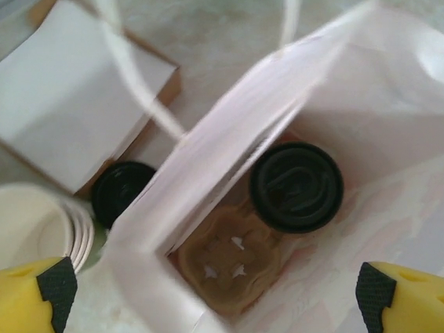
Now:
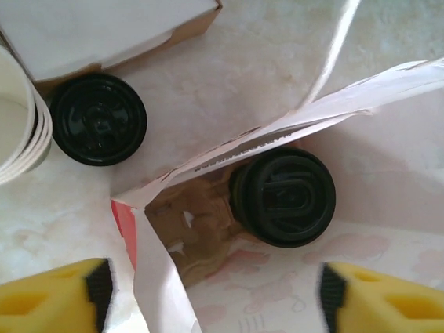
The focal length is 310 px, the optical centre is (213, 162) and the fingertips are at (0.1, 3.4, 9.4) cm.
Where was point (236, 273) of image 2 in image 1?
[293, 272]
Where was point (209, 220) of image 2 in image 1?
[254, 236]
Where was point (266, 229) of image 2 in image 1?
[286, 222]
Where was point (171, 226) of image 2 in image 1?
[226, 254]
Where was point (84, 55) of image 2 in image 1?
[99, 157]
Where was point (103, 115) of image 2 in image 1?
[132, 193]
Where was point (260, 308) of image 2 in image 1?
[308, 292]
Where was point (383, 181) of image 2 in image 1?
[370, 132]
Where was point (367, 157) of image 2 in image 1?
[346, 118]
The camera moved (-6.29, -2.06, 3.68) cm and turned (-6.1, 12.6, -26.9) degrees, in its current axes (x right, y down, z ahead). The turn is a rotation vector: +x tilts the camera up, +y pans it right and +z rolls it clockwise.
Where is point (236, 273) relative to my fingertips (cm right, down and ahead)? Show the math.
Same point in image 1: (293, 272)
Lens distortion: small
With the camera's turn undone = (293, 272) rotated by (6.1, -12.6, 26.9) degrees = (176, 243)
Disparity in x = 176 - 236 = -60 px
Pixels from centre = 176 - 213 = -37 px
Depth = (focal length × move right - pixels from centre × move ahead) / disparity = (310 × (-6.29) - (-37) × 3.68) / (-60) = (-1949.9 - (-136.16)) / (-60) = -1813.74 / (-60) = 30.2 cm
Right of the camera = (x - centre x) × depth / focal length = (236 - 213) × 30.2 / 310 = 2.2 cm
Down from the camera = (y - centre y) × depth / focal length = (273 - 162) × 30.2 / 310 = 10.8 cm
Offset = (right, down, depth) - fingertips = (2.2, 10.8, 30.2) - (0.1, 3.4, 9.4) = (2.1, 7.4, 20.8) cm
Between the fingers? no
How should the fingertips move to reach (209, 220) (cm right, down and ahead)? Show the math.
Same point in image 1: (254, 236)
Lens distortion: small
With the camera's turn undone = (254, 236) rotated by (6.1, -12.6, 26.9) degrees = (158, 198)
Disparity in x = 158 - 209 = -51 px
Pixels from centre = 158 - 213 = -55 px
Depth = (focal length × move right - pixels from centre × move ahead) / disparity = (310 × (-6.29) - (-55) × 3.68) / (-51) = (-1949.9 - (-202.4)) / (-51) = -1747.5 / (-51) = 34.3 cm
Right of the camera = (x - centre x) × depth / focal length = (209 - 213) × 34.3 / 310 = -0.4 cm
Down from the camera = (y - centre y) × depth / focal length = (220 - 162) × 34.3 / 310 = 6.4 cm
Offset = (right, down, depth) - fingertips = (-0.4, 6.4, 34.3) - (0.1, 3.4, 9.4) = (-0.5, 3.0, 24.9) cm
Between the fingers? no
